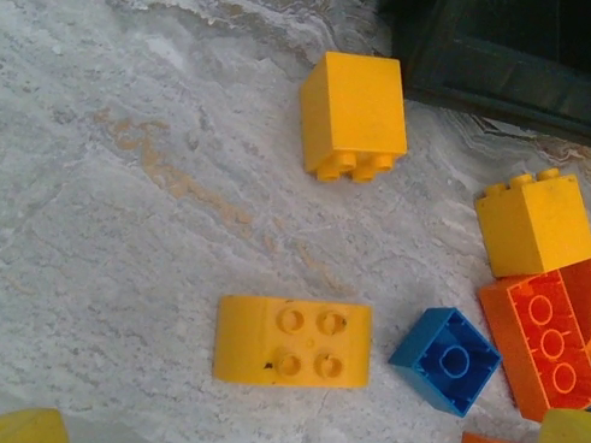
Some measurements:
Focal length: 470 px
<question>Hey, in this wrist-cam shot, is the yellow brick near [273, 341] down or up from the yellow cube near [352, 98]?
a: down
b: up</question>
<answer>a</answer>
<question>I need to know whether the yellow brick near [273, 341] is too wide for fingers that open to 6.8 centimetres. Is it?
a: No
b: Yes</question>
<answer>a</answer>
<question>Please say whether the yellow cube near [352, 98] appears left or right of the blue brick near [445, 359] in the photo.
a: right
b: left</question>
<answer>b</answer>
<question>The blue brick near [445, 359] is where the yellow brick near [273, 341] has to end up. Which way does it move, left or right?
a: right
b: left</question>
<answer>a</answer>
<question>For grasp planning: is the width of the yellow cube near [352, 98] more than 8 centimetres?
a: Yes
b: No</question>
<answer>b</answer>
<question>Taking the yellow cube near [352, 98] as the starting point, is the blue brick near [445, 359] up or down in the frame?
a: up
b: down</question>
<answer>b</answer>
